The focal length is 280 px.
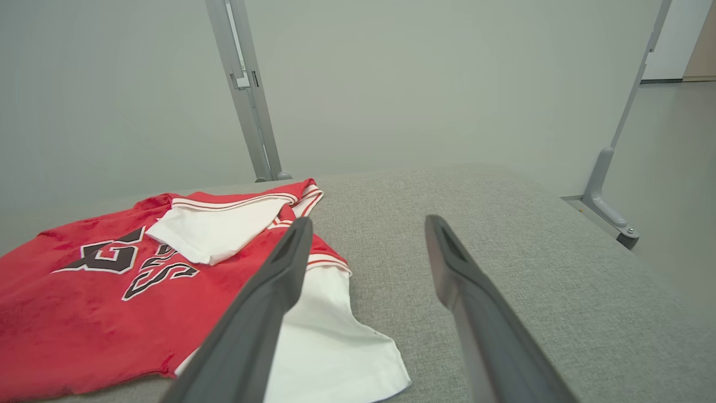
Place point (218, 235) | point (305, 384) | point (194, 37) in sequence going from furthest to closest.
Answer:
point (194, 37) > point (218, 235) > point (305, 384)

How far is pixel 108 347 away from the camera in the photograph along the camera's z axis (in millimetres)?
205

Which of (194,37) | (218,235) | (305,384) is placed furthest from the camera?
(194,37)

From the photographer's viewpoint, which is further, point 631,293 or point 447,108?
point 447,108

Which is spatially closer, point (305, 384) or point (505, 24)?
point (305, 384)

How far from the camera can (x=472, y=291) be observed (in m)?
0.08

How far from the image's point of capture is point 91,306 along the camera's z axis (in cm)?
23.0

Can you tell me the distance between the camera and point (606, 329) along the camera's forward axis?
21.5cm

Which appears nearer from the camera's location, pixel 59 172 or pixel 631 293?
pixel 631 293

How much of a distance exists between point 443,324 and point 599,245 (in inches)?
8.26

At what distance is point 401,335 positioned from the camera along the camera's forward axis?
21.8 cm

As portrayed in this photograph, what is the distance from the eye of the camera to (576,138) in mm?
733

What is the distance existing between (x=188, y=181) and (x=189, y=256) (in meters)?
0.45

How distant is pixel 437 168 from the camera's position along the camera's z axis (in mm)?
458

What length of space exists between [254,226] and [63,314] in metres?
0.17

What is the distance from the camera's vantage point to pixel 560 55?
0.61m

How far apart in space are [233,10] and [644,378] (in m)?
0.72

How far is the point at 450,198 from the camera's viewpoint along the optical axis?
378 mm

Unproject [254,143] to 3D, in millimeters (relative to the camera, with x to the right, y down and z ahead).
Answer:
(-229, -128, 622)

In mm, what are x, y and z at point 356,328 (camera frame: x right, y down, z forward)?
(-1, 96, 212)

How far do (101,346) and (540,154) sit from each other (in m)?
0.90

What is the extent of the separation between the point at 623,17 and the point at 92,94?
3.714 feet

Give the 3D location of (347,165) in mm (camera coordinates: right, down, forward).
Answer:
(-26, -87, 685)
